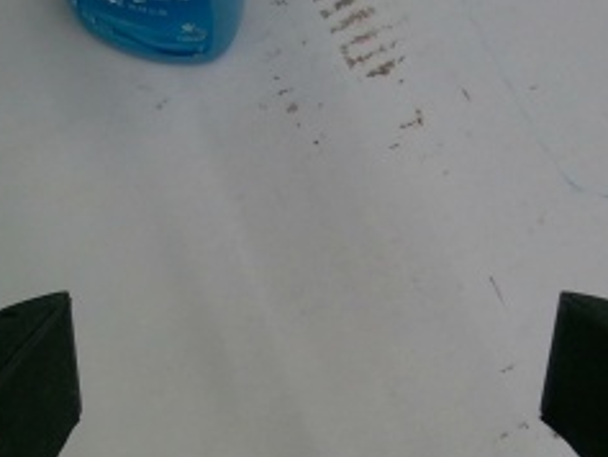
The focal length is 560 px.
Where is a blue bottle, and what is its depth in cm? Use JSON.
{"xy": [165, 19], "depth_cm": 26.5}
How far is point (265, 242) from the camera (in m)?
0.282
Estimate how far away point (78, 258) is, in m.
0.276
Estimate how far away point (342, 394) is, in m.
0.271
